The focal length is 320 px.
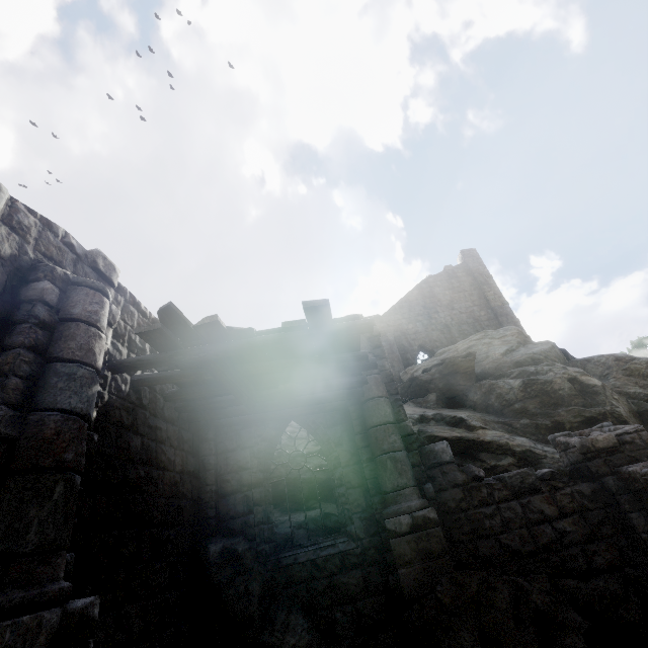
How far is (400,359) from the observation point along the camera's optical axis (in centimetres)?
2245

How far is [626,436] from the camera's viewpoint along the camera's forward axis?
687 cm

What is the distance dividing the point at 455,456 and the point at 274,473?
564 cm

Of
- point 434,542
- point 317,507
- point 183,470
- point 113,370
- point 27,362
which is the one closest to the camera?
point 27,362

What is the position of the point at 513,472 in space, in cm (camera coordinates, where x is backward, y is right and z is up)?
(-704, 412, -322)

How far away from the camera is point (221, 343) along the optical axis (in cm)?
501

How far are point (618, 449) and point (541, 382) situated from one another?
5.70 metres

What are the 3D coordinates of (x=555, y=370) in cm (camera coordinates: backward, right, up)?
(-1227, 876, -175)

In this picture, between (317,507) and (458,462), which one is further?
(458,462)

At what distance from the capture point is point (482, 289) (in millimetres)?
25562

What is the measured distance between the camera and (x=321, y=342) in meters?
5.37

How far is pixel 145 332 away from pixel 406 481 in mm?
5696

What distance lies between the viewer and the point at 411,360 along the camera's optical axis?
2278 centimetres

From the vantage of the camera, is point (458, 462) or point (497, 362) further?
point (497, 362)

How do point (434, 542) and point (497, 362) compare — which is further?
point (497, 362)

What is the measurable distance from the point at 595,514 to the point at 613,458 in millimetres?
1196

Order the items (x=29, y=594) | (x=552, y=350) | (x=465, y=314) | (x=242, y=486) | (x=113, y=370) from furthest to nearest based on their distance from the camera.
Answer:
(x=465, y=314) > (x=552, y=350) > (x=242, y=486) > (x=113, y=370) > (x=29, y=594)

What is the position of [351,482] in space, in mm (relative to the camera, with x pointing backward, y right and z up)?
(-7312, 628, -3576)

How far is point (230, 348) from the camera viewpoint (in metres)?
4.95

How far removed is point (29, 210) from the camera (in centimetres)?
450

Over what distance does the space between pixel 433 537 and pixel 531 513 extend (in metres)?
2.28

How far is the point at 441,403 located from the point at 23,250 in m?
14.3

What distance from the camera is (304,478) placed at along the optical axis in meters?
9.84
